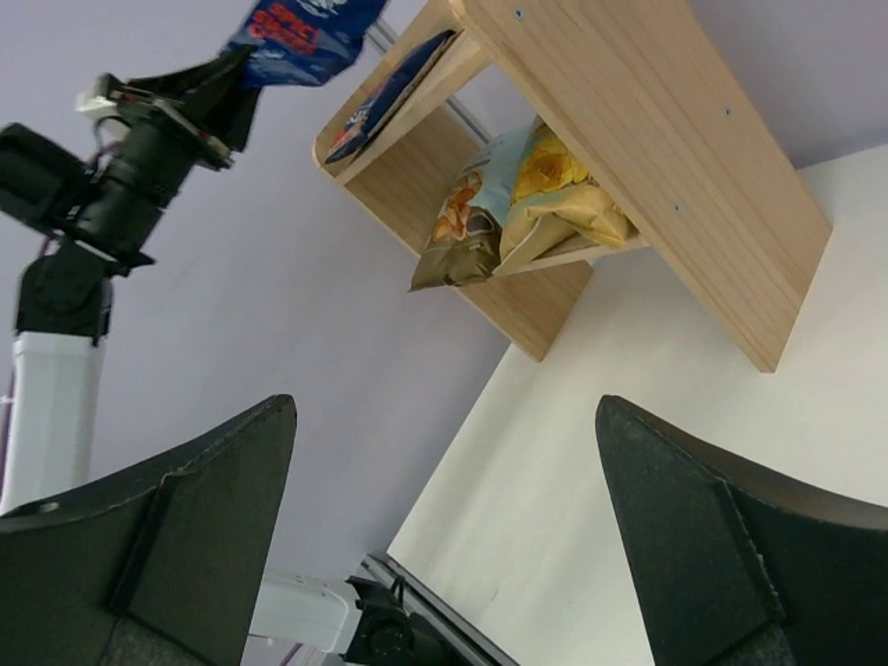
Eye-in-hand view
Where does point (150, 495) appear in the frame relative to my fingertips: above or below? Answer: below
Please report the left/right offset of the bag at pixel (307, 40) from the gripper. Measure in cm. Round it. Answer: left by 11 centimeters
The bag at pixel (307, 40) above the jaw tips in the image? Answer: yes
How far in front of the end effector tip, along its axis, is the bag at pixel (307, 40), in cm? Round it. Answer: 40 centimeters
